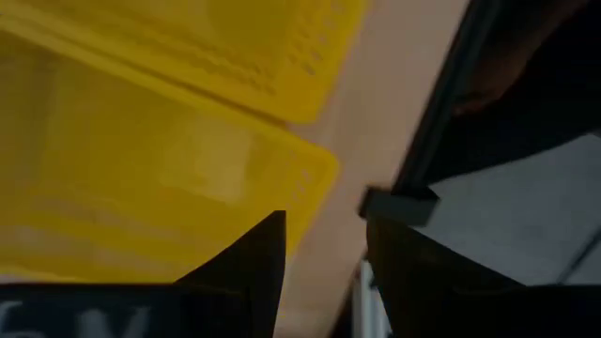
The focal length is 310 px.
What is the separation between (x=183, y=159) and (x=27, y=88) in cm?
8.5

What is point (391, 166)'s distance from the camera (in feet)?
0.733

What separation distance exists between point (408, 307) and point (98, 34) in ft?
0.604

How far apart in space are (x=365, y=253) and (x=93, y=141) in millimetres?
215

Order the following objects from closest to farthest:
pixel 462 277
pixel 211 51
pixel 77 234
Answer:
pixel 462 277 → pixel 211 51 → pixel 77 234

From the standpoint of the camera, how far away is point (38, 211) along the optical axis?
191 mm

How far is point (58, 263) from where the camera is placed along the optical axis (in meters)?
0.210

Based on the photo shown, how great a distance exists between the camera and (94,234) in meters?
0.205

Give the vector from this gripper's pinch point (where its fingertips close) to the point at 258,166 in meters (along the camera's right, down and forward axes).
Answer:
(-0.040, -0.023, 0.095)

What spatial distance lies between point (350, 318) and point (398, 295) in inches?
9.71

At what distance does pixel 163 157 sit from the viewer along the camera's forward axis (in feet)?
0.622

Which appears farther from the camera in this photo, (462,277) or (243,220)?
(243,220)

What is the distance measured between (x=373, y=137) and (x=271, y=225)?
5.53 inches

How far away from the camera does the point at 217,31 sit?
0.533 ft

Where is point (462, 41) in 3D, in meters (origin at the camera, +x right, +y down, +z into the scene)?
(0.099, -0.081, 0.187)

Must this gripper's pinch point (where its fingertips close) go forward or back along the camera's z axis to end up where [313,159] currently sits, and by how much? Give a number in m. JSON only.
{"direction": "forward", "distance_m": 0.100}

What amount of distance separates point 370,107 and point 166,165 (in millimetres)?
136

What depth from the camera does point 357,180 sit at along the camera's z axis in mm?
224

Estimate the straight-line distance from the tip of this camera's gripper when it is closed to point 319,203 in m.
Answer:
0.118

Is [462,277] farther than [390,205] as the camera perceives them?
No

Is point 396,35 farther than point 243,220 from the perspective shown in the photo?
No

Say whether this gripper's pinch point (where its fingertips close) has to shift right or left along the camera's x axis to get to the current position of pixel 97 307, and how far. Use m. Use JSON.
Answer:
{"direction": "left", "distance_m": 0.033}

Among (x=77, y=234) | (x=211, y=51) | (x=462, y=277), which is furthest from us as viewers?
(x=77, y=234)

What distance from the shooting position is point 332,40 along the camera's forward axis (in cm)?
17.5

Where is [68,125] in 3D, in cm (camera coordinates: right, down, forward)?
(-13.4, -2.7, 17.1)

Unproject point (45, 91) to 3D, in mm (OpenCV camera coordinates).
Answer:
(-138, -43, 161)

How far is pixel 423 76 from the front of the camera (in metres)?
0.195
